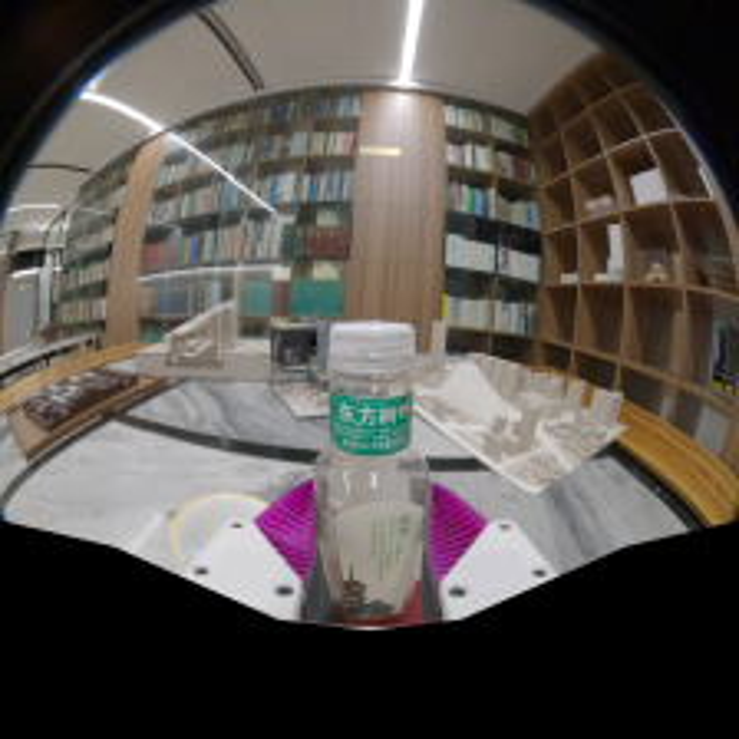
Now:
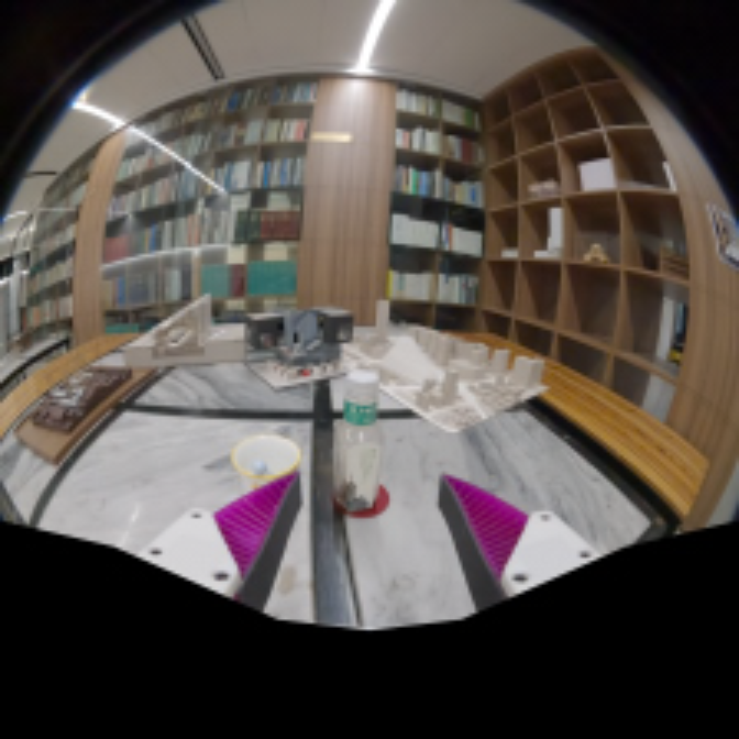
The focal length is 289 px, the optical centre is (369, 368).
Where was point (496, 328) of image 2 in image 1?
[555, 361]
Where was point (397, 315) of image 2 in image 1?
[451, 345]
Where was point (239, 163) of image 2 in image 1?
[284, 175]
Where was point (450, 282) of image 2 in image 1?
[507, 309]
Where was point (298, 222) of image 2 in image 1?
[347, 239]
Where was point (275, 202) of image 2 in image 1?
[323, 218]
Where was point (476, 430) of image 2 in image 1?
[563, 488]
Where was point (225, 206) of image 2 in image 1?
[270, 219]
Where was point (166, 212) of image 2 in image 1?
[208, 222]
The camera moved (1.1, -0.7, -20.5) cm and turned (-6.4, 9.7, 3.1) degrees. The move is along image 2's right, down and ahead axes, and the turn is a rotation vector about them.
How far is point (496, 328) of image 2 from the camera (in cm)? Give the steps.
Same point in image 1: (555, 361)
Lens distortion: too large to triangulate
Estimated depth ~ 270.6 cm
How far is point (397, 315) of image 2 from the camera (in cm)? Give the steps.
Same point in image 1: (451, 345)
Lens distortion: small
Corrected for the turn = (451, 345) rotated by (6.4, -9.7, -3.1) degrees = (399, 310)
Parallax in y = 310 - 315 = -5 px, too small to triangulate
Estimated depth ~ 279.6 cm
